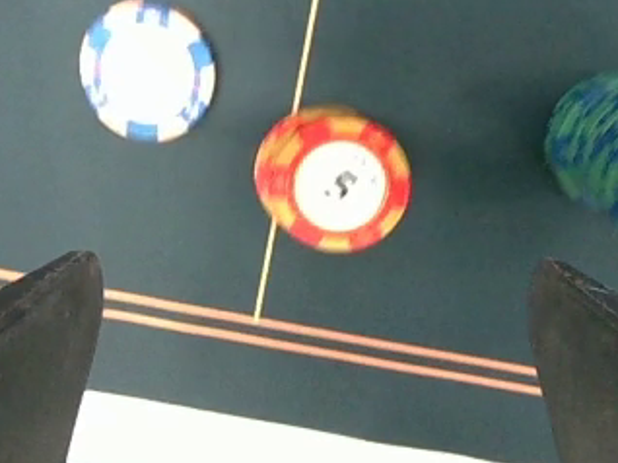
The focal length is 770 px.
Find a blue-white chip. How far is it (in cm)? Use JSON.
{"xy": [146, 57], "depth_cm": 22.7}
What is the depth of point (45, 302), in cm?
11.9
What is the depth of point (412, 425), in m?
0.275
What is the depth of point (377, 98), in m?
0.237
